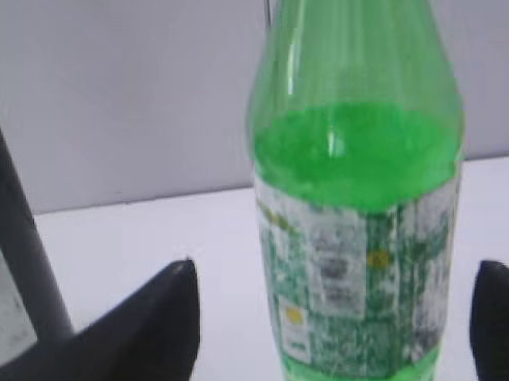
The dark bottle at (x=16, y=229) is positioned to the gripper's left.
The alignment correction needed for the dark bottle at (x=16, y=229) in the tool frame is 0.132 metres left and 0.029 metres down.
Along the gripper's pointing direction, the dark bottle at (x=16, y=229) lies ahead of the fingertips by 0.090 metres.
